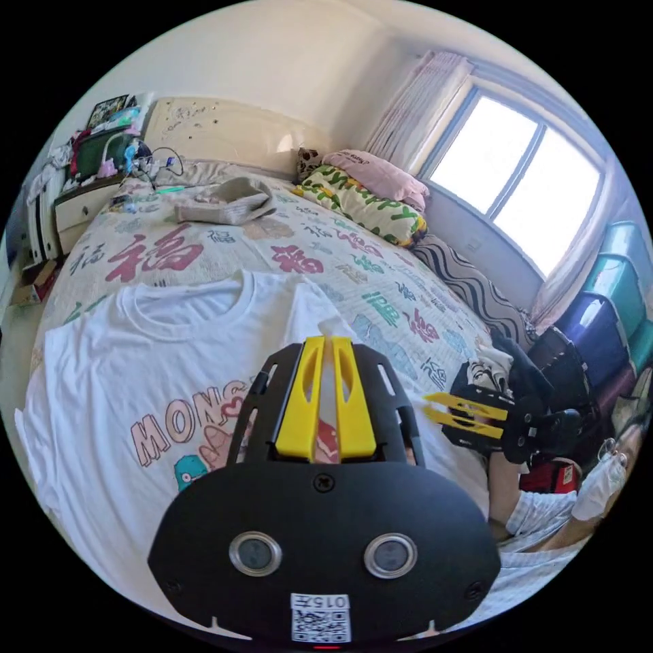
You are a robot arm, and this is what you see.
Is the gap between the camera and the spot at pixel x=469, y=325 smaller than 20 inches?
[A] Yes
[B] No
[B]
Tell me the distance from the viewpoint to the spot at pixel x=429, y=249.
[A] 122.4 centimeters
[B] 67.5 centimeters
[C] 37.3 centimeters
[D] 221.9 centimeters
[A]
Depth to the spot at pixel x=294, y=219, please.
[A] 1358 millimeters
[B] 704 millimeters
[B]
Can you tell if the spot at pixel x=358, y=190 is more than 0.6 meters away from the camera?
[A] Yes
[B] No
[A]
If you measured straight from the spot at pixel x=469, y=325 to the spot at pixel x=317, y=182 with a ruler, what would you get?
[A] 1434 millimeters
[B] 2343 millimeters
[A]
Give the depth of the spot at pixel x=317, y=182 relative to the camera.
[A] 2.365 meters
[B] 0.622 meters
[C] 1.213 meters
[C]
